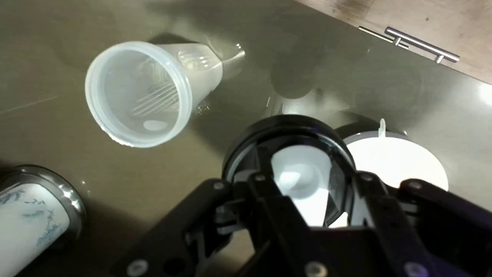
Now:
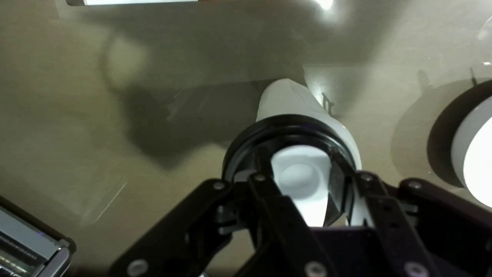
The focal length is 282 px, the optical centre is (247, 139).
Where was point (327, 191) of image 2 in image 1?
moved
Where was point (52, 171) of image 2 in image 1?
out of view
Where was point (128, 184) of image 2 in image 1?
[37, 85]
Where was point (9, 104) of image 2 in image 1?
out of view
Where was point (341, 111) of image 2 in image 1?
[245, 97]
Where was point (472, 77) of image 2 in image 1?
[359, 114]
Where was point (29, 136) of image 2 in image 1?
out of view
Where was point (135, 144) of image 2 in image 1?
[56, 49]
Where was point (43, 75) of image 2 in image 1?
out of view
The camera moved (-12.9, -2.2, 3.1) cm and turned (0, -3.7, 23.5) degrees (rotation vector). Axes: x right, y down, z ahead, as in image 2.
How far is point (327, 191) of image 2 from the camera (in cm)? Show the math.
Match in image 1: it moved, so can't triangulate
Estimated depth ~ 16.7 cm
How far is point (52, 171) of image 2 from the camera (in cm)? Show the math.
Match in image 1: out of view, so can't triangulate
Estimated depth ~ 45.2 cm
